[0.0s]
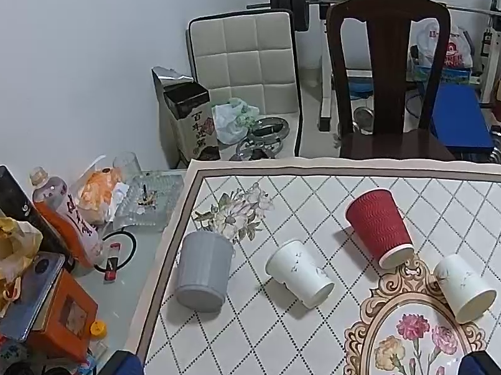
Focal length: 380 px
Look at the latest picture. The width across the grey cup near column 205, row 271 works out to 8 centimetres.
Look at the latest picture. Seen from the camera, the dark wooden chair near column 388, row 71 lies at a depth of 120 centimetres.
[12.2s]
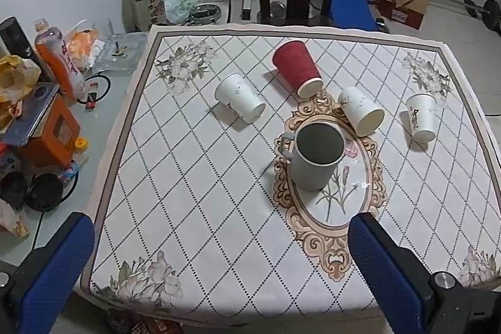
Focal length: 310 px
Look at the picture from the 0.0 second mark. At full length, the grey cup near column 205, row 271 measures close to 13 centimetres.
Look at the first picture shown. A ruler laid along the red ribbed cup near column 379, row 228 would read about 13 centimetres.
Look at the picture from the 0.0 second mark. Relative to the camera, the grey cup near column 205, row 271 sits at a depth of 55 centimetres.
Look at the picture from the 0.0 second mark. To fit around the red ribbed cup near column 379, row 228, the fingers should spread 8 centimetres.
